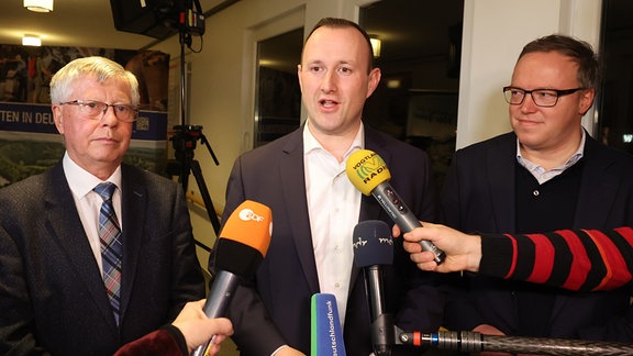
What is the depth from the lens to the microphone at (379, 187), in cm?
127.2
